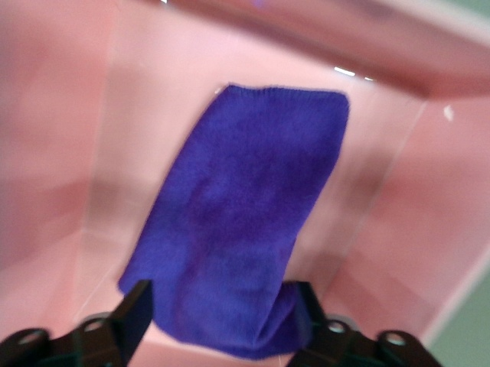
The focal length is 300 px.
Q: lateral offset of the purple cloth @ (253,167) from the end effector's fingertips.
right 0.6 inches
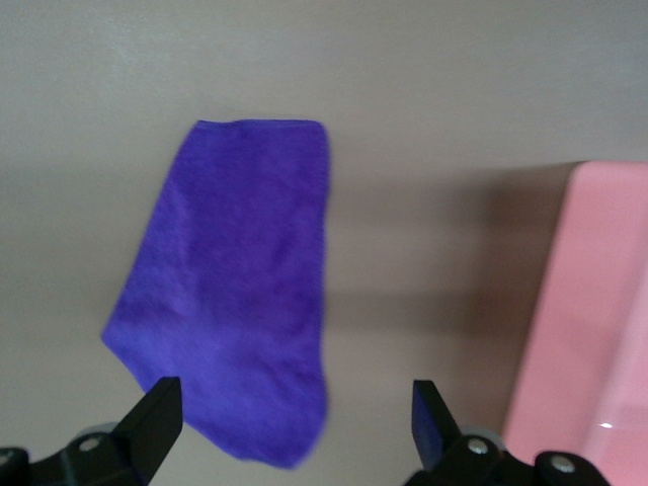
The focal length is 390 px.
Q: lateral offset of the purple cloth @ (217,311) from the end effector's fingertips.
left 2.9 inches
